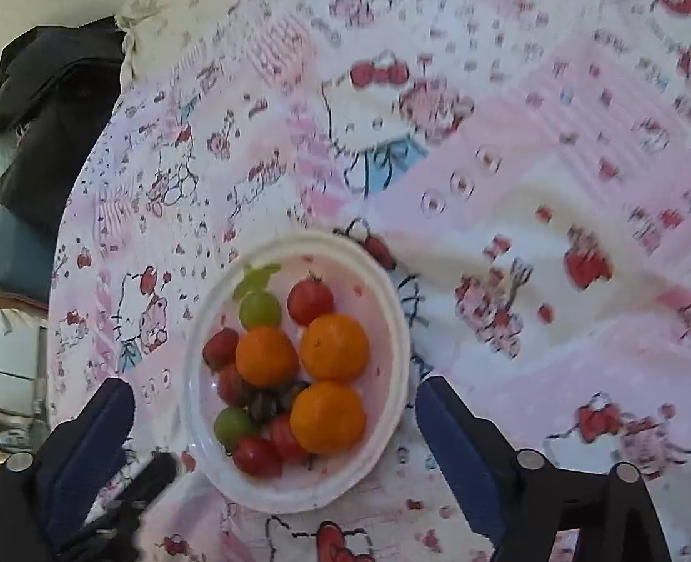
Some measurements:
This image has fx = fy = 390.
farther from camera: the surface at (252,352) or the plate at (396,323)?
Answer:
The more distant is the surface at (252,352).
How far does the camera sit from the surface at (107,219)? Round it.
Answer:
Looks like 47 cm.
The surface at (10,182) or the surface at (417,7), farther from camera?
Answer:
The more distant is the surface at (10,182).
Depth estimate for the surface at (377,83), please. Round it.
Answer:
I'd estimate 28 cm.
